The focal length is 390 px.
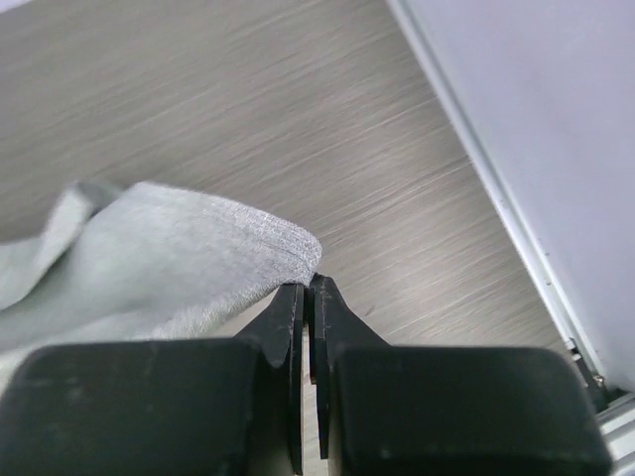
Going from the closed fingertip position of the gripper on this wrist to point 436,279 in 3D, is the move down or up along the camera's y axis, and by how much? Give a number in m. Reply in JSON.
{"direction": "down", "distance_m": 0.030}

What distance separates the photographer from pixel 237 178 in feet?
1.492

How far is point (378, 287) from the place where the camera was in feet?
1.467

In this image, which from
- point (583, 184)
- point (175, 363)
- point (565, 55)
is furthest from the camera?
point (583, 184)

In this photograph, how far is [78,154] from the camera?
454 millimetres

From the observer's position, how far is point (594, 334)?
1.498 ft

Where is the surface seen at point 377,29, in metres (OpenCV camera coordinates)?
(0.073, -0.260, 0.481)

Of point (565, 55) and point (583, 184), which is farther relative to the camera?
point (583, 184)

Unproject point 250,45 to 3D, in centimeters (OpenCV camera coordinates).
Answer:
(-8.4, -23.7, 47.4)

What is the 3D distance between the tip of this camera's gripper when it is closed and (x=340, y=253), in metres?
0.302

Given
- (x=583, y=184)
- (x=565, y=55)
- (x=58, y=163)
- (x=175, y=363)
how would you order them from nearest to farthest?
(x=175, y=363)
(x=565, y=55)
(x=583, y=184)
(x=58, y=163)

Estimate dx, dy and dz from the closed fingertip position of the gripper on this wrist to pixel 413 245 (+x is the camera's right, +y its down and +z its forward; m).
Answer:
(0.113, -0.009, 0.304)

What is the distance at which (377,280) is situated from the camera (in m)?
0.448

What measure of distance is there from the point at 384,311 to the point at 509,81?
0.288m

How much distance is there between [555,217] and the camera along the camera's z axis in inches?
17.51

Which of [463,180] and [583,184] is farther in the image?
[463,180]

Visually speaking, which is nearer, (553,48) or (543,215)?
(553,48)

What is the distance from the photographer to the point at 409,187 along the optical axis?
1.513ft

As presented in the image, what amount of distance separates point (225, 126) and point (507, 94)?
32.5 centimetres

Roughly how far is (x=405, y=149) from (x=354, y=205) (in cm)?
9.3

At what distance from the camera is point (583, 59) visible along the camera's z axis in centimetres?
32.8

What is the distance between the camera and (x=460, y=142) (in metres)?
0.471

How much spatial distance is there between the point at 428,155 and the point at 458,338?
0.715 feet

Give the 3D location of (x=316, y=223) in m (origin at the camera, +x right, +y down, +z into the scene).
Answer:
(-0.004, -0.016, 0.453)

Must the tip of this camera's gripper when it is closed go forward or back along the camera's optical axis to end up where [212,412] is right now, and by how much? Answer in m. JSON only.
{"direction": "back", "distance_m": 0.112}

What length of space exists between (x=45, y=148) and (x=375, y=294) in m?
0.424

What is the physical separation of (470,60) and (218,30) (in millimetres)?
310
